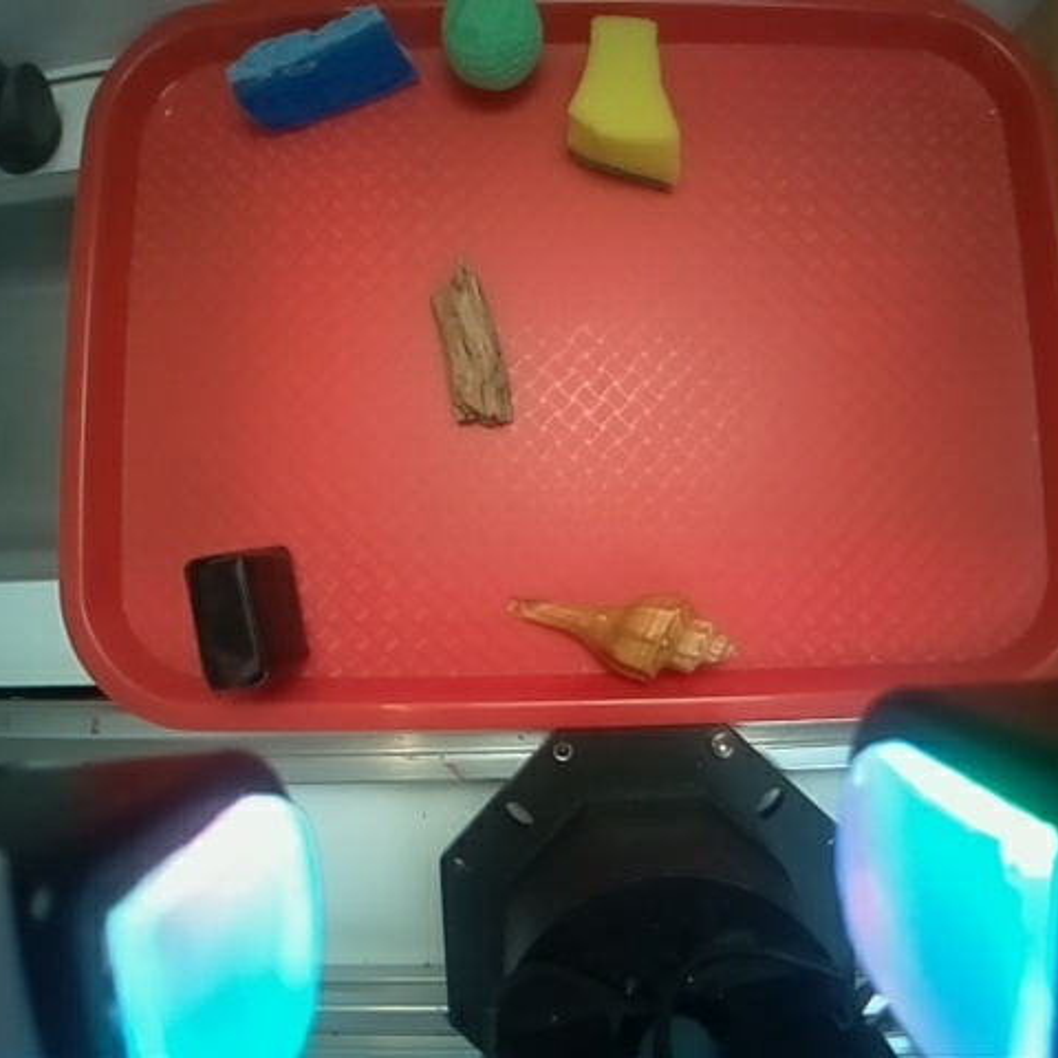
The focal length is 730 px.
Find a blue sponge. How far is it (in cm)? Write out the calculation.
Pixel: (320, 67)
Opposite edges: (237, 99), (399, 44)
Size in the image = √((399 - 237)² + (99 - 44)²) = 171 px
Actual size ≈ 6.9 cm
Depth = focal length · actual size / size in the image = 730 · 6.9 / 171 = 29.5 cm
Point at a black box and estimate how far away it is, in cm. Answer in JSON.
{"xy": [247, 618], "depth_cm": 23.7}
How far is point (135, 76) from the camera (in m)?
0.29
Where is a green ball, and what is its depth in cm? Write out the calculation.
Pixel: (492, 40)
Opposite edges: (444, 46), (543, 46)
Size in the image = 543 - 444 = 99 px
Actual size ≈ 3.9 cm
Depth = focal length · actual size / size in the image = 730 · 3.9 / 99 = 28.8 cm
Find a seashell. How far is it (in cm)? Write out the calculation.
Pixel: (629, 635)
Opposite edges: (621, 607), (622, 676)
Size in the image = √((622 - 621)² + (676 - 607)²) = 69 px
Actual size ≈ 2.5 cm
Depth = focal length · actual size / size in the image = 730 · 2.5 / 69 = 26.4 cm
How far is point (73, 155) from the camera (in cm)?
29.3
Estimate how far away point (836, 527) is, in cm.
28.7
